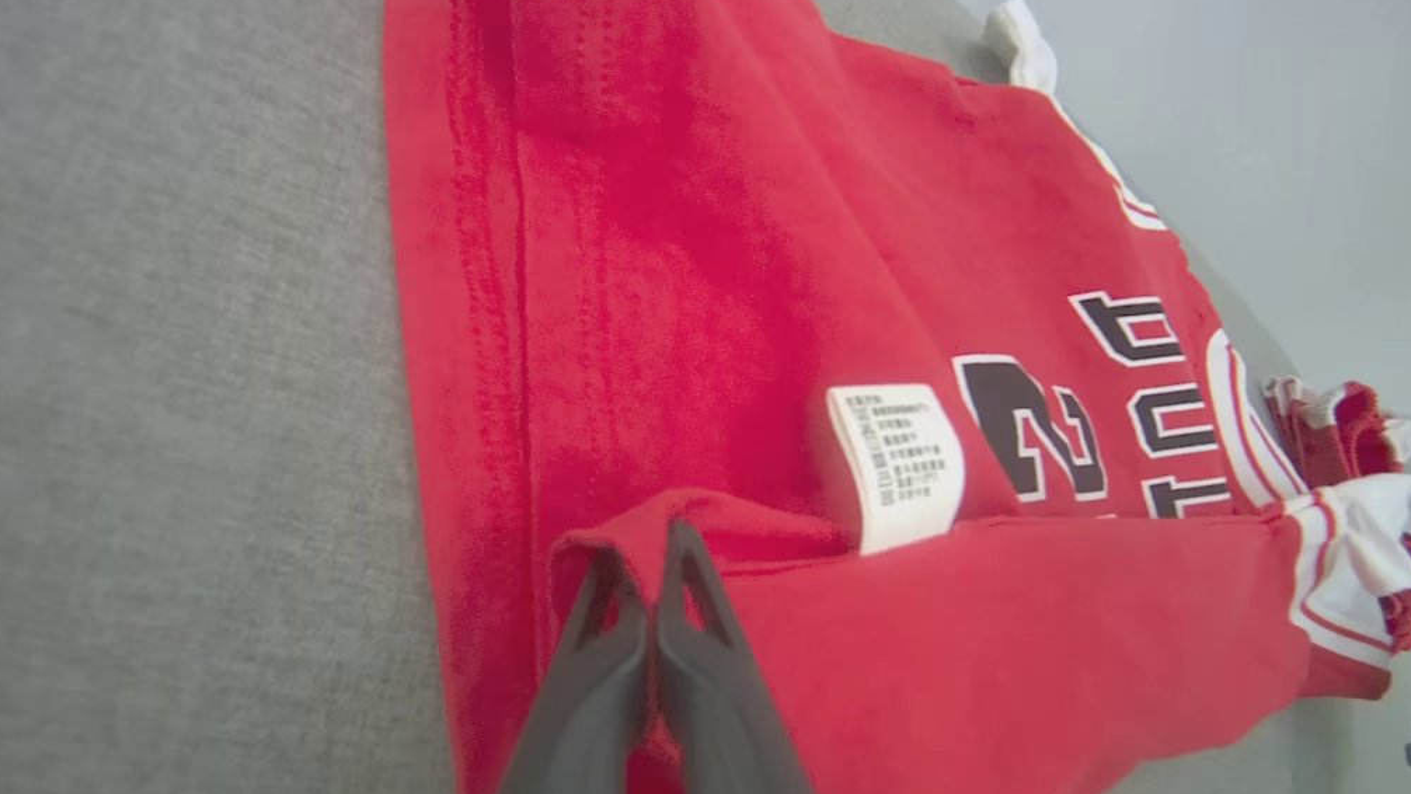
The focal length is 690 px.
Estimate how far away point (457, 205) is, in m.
0.12
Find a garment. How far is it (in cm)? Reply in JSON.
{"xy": [759, 240], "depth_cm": 14.3}
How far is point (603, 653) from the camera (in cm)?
7.9
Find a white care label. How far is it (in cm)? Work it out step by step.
Location: (896, 436)
Endpoints: (884, 384), (919, 539)
Span in pixels = √((919 − 884)² + (539 − 384)²) = 159 px
Real span ≈ 3.2 cm
Distance = focal length × real span / span in pixels = 690 × 3.2 / 159 = 13.9 cm
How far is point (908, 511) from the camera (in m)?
0.13
